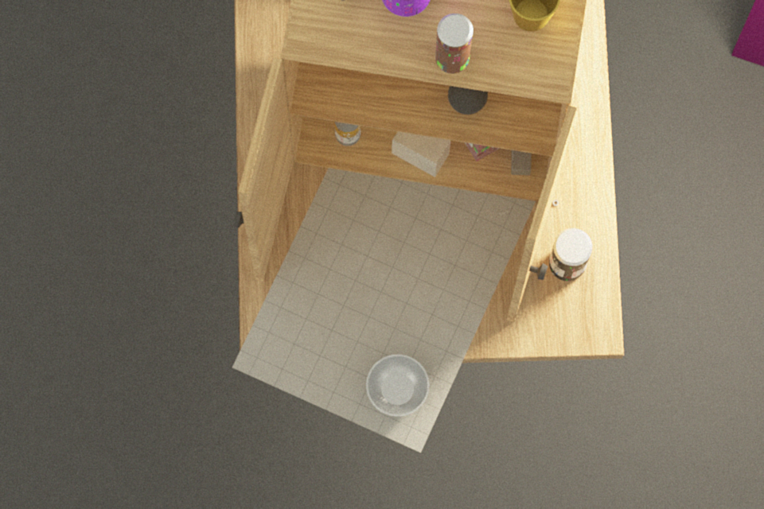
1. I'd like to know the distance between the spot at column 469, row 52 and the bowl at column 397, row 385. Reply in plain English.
About 2.4 feet apart.
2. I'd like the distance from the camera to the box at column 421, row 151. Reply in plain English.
The box at column 421, row 151 sits about 13.6 feet away.
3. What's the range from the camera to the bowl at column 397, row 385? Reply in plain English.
I'd say 13.6 feet.
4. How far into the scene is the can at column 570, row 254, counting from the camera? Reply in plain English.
Around 13.4 feet.
